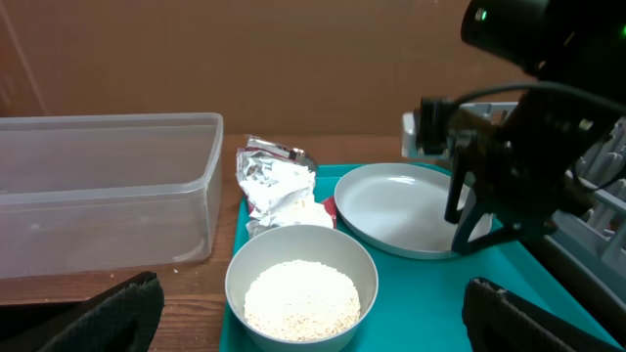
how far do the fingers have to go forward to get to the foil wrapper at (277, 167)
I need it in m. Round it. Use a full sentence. Looking down the gripper's axis, the fingertips are behind the foil wrapper at (277, 167) by 0.28 m.
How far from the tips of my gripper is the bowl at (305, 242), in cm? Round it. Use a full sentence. Distance from the claw tips to the bowl at (305, 242) is estimated at 21 cm.
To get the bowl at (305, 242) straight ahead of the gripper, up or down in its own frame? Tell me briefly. Move down.
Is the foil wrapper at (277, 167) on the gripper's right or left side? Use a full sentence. With respect to the fingers, the foil wrapper at (277, 167) is located on the left.
